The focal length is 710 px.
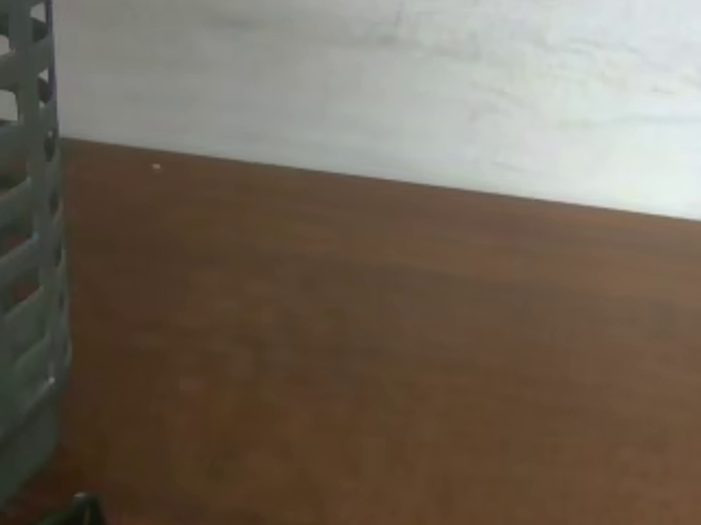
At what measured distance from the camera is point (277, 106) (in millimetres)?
655

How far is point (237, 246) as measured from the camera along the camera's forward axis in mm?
534

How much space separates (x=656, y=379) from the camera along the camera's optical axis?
39.3cm

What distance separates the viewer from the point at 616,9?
536 mm

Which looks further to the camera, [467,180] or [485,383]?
[467,180]

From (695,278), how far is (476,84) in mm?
241

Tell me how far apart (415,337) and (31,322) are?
0.217m

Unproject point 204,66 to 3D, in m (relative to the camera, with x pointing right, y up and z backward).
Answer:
(-0.125, 0.172, -0.658)

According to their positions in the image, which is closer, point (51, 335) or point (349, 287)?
point (51, 335)

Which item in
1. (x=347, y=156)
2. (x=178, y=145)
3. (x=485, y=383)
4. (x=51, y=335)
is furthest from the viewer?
(x=178, y=145)

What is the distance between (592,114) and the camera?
0.577 m

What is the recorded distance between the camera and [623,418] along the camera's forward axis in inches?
14.35

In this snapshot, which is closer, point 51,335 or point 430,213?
point 51,335

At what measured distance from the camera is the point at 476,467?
337 mm

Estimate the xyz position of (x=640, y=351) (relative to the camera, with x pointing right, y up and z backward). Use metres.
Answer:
(0.180, -0.055, -0.419)

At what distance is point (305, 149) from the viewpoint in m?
0.665

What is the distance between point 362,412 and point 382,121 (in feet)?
1.080

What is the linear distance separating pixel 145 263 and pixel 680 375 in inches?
14.02

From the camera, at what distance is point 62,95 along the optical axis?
711 mm

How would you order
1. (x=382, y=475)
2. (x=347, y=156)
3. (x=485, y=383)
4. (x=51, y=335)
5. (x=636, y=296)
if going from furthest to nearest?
(x=347, y=156) → (x=636, y=296) → (x=485, y=383) → (x=382, y=475) → (x=51, y=335)

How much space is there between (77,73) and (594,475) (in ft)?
1.917

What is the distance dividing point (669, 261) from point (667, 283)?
0.123ft

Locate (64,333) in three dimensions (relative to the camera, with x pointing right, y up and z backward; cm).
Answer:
(-11.4, -2.9, -31.1)
